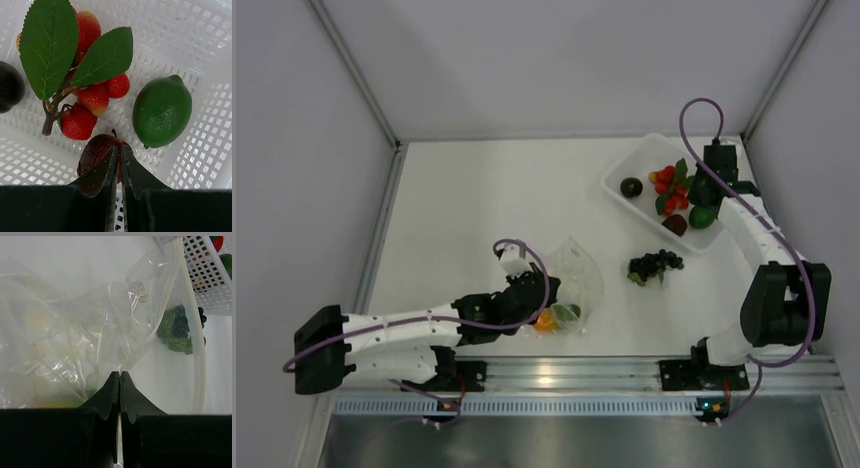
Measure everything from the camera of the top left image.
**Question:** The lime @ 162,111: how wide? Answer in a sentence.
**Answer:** Measured across, the lime @ 162,111 comes to 7.3 centimetres.

